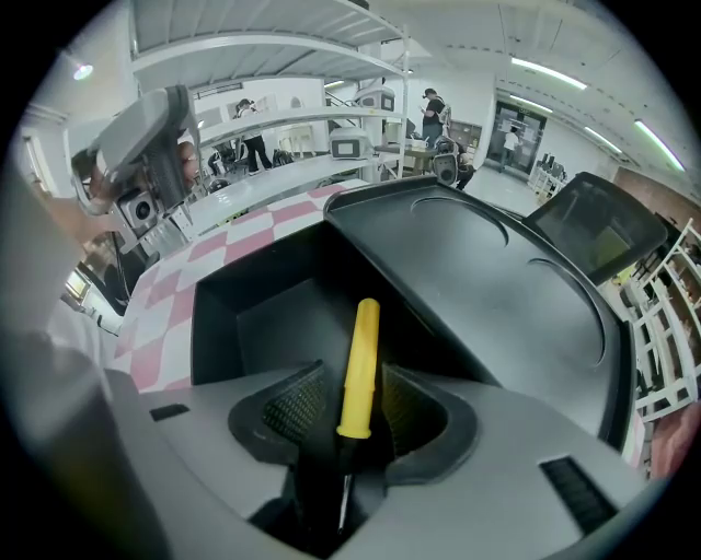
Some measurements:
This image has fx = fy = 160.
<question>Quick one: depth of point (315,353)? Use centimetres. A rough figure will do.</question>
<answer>Approximately 12 cm</answer>
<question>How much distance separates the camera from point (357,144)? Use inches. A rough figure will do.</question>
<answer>Approximately 42 in</answer>
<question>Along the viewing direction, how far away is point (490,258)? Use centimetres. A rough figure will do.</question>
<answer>Approximately 9 cm</answer>
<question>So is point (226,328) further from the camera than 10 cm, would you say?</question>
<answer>Yes</answer>
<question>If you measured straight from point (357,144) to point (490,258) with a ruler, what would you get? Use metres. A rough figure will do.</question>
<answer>Approximately 1.45 m</answer>
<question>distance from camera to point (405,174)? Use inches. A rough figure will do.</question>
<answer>Approximately 79 in</answer>
